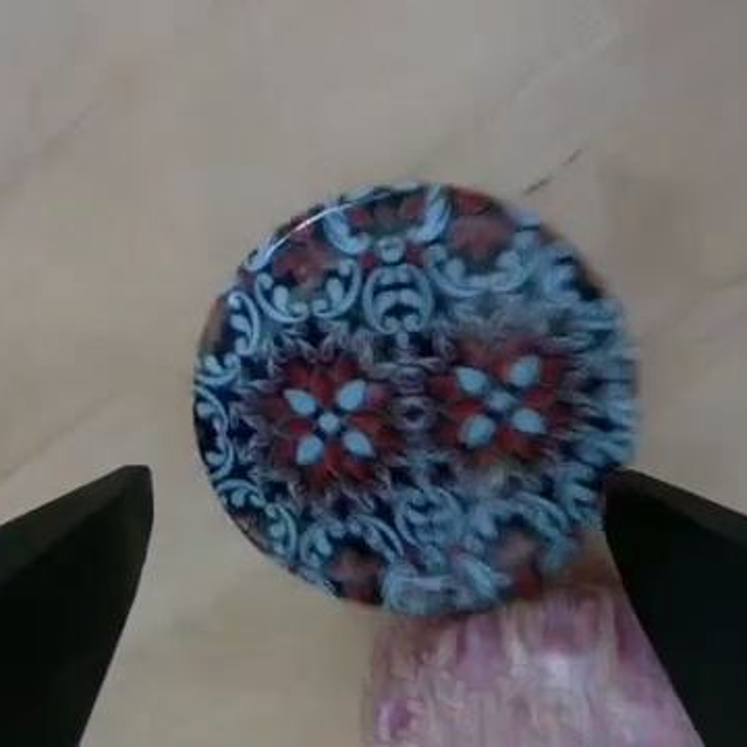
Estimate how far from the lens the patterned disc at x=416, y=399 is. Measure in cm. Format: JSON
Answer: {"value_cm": 9.2}
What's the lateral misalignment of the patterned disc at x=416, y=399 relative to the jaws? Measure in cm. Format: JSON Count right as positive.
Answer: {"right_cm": 0.4}
